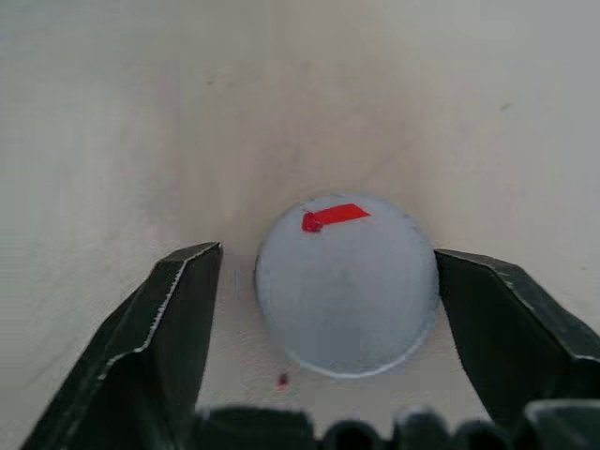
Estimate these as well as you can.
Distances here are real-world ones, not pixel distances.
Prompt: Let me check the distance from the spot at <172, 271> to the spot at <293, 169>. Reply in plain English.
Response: About 59 millimetres, straight-line.

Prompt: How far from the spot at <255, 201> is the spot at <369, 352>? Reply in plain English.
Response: ~55 millimetres

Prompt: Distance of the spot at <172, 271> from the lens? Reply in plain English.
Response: Its depth is about 73 millimetres.

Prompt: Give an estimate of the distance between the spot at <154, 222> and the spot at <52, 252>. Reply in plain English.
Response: My estimate is 30 millimetres.

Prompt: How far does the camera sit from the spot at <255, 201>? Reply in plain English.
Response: Depth: 116 millimetres.

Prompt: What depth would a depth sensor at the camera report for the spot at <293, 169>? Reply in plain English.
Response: Roughly 119 millimetres from the viewpoint.

